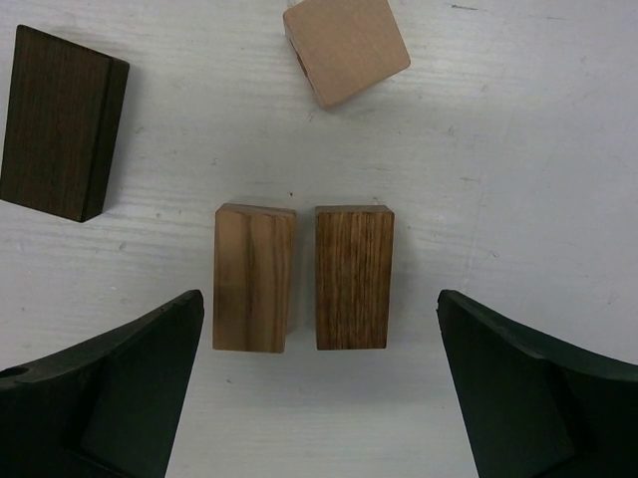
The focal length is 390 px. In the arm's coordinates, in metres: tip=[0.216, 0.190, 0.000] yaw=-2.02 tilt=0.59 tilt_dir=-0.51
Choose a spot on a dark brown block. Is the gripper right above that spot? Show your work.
Dark brown block: at (61, 121)
Spot straight below the gripper: (323, 288)
Offset right in the image ≈ -0.087 m
Offset up in the image ≈ 0.063 m
Image right, in the arm's axes = (cos(yaw), sin(yaw)) = (cos(-2.02), sin(-2.02)) = (-0.434, -0.901)
Image up, in the arm's axes = (-sin(yaw), cos(yaw)) = (0.901, -0.434)
Move = offset right × image right + offset up × image up = -0.087 × (-0.434, -0.901) + 0.063 × (0.901, -0.434) = (0.095, 0.051) m
New position = tip + move = (0.216, 0.190) + (0.095, 0.051) = (0.311, 0.241) m
Distance to move = √(0.095² + 0.051²) = 0.108 m
Lined up (within 0.02 m)? 0.108 ≥ 0.02, so no
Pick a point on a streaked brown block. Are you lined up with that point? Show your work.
Streaked brown block: at (354, 278)
Spot straight below the gripper: (323, 288)
Offset right in the image ≈ 0.013 m
Offset up in the image ≈ 0.004 m
Image right, in the arm's axes = (cos(yaw), sin(yaw)) = (cos(-2.02), sin(-2.02)) = (-0.434, -0.901)
Image up, in the arm's axes = (-sin(yaw), cos(yaw)) = (0.901, -0.434)
Move = offset right × image right + offset up × image up = 0.013 × (-0.434, -0.901) + 0.004 × (0.901, -0.434) = (-0.002, -0.013) m
New position = tip + move = (0.216, 0.190) + (-0.002, -0.013) = (0.214, 0.177) m
Distance to move = √((-0.002)² + (-0.013)²) = 0.013 m
Lined up (within 0.02 m)? 0.013 < 0.02, so yes
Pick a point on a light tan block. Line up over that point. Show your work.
Light tan block: at (253, 278)
Spot straight below the gripper: (323, 288)
Offset right in the image ≈ -0.027 m
Offset up in the image ≈ 0.005 m
Image right, in the arm's axes = (cos(yaw), sin(yaw)) = (cos(-2.02), sin(-2.02)) = (-0.434, -0.901)
Image up, in the arm's axes = (-sin(yaw), cos(yaw)) = (0.901, -0.434)
Move = offset right × image right + offset up × image up = -0.027 × (-0.434, -0.901) + 0.005 × (0.901, -0.434) = (0.016, 0.022) m
New position = tip + move = (0.216, 0.190) + (0.016, 0.022) = (0.232, 0.212) m
Distance to move = √(0.016² + 0.022²) = 0.027 m
Lined up before moving (within 0.02 m)? 0.027 ≥ 0.02, so no
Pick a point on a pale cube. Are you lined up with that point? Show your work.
Pale cube: at (345, 51)
Spot straight below the gripper: (323, 288)
Offset right in the image ≈ 0.007 m
Offset up in the image ≈ 0.082 m
Image right, in the arm's axes = (cos(yaw), sin(yaw)) = (cos(-2.02), sin(-2.02)) = (-0.434, -0.901)
Image up, in the arm's axes = (-sin(yaw), cos(yaw)) = (0.901, -0.434)
Move = offset right × image right + offset up × image up = 0.007 × (-0.434, -0.901) + 0.082 × (0.901, -0.434) = (0.071, -0.042) m
New position = tip + move = (0.216, 0.190) + (0.071, -0.042) = (0.287, 0.148) m
Distance to move = √(0.071² + (-0.042)²) = 0.082 m
Lined up (within 0.02 m)? 0.082 ≥ 0.02, so no
